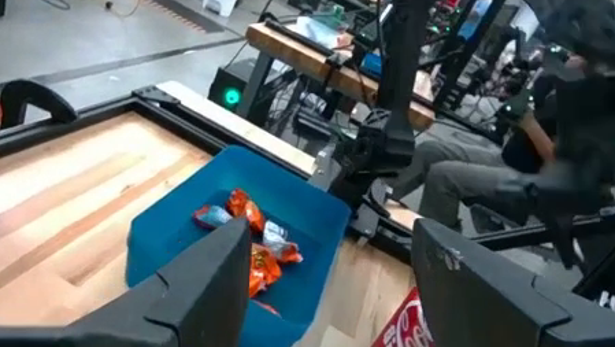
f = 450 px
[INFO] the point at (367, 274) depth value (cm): 60.7
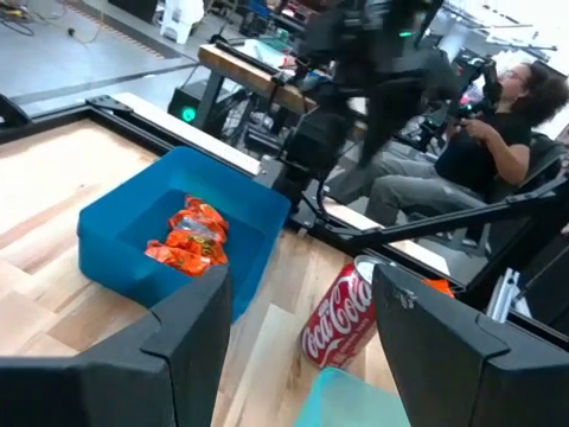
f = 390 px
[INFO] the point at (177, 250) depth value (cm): 43.0
